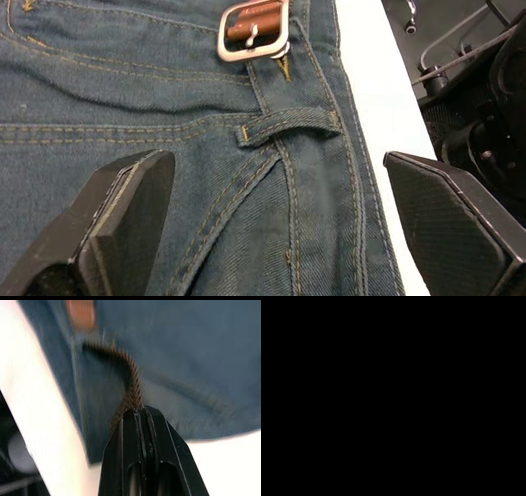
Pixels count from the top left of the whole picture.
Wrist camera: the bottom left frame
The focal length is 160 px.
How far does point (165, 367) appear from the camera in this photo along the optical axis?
0.431 feet

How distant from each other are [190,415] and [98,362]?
3.29 inches

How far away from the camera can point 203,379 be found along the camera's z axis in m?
0.13

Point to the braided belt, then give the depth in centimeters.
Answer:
[132,387], 10.5 centimeters

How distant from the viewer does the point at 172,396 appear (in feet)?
0.42

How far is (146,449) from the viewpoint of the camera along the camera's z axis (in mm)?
60

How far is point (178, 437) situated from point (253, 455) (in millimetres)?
127

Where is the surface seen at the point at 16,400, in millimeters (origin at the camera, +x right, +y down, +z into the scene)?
(-124, 5, 171)

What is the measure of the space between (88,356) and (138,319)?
0.06 m

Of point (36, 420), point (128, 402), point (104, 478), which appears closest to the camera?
point (104, 478)

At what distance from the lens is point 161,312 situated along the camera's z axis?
147mm

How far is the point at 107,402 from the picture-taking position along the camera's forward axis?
11.3cm

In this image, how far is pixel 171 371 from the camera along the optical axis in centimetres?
13.2

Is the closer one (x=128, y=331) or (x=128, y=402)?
(x=128, y=402)

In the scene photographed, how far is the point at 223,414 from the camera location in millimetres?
129

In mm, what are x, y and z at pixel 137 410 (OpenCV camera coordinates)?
(3, 7, 79)

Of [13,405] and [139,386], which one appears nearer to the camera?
[139,386]
